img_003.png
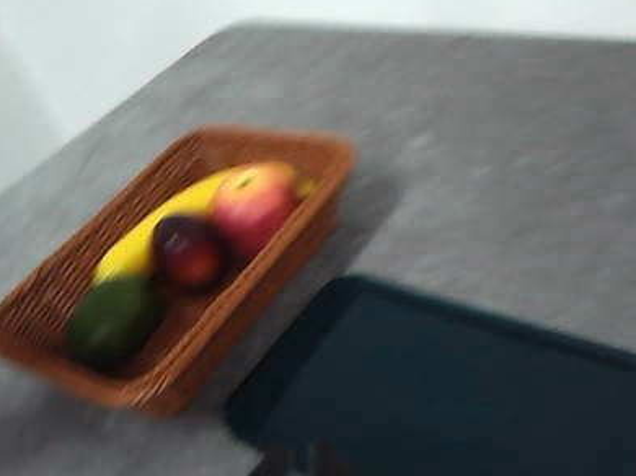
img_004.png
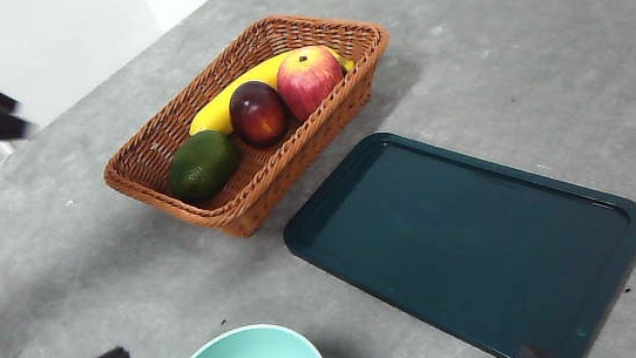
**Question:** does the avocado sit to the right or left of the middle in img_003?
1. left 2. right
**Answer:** 1.

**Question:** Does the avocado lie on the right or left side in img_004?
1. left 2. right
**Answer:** 1.

